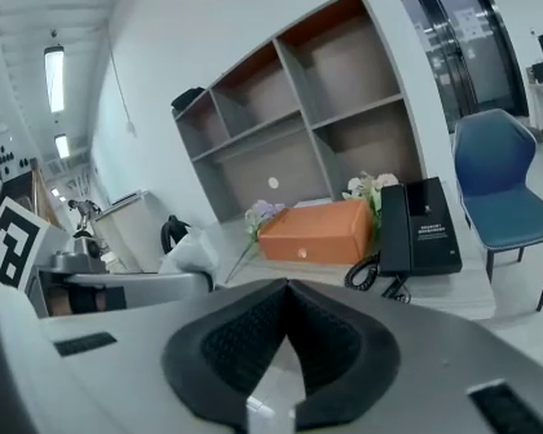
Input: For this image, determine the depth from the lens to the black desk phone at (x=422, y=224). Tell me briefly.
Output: 0.267 meters.
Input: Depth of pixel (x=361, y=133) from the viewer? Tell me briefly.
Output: About 0.512 meters.
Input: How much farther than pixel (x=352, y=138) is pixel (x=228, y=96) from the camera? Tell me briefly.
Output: 0.110 meters farther.
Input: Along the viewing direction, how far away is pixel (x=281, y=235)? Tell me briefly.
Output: 0.446 meters from the camera.
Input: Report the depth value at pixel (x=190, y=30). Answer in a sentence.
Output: It's roughly 0.617 meters from the lens.
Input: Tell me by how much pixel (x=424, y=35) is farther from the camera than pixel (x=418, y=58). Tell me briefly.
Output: 1.140 meters.
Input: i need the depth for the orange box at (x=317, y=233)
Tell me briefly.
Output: Somewhere near 0.389 meters.
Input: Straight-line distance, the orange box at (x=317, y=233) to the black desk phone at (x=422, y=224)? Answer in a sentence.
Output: It's about 0.195 meters.
